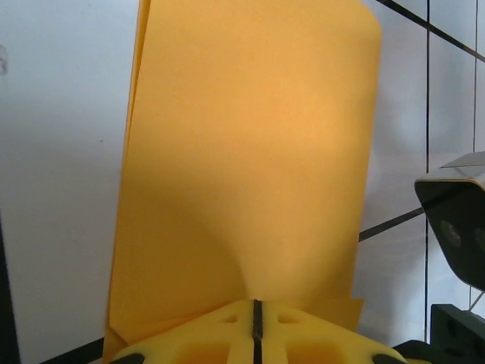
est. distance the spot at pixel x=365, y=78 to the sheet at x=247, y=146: 72 mm
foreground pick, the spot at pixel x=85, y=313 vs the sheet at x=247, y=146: the spot at pixel x=85, y=313
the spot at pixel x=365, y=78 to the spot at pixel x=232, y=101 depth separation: 47 mm
